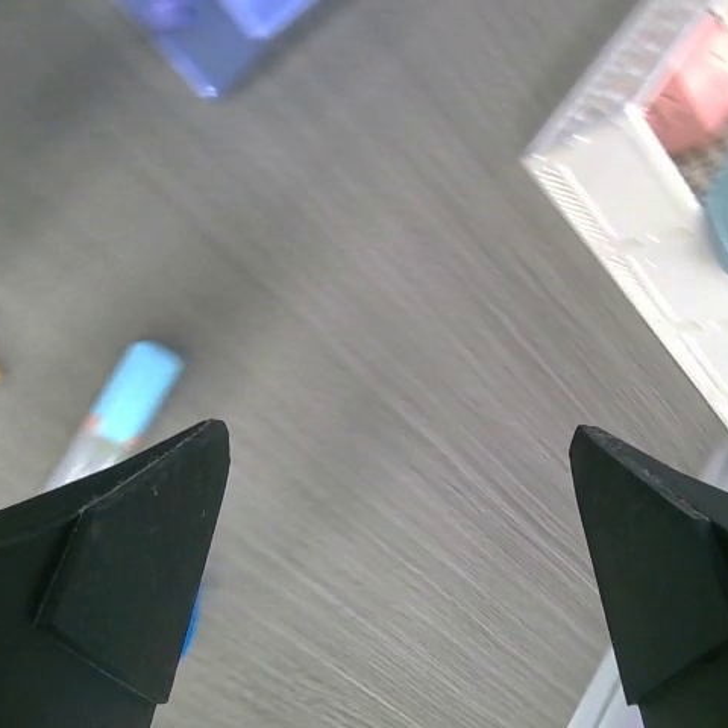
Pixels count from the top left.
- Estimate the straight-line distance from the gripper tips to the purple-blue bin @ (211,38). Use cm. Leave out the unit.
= 20.1
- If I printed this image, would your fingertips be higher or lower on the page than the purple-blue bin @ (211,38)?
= lower
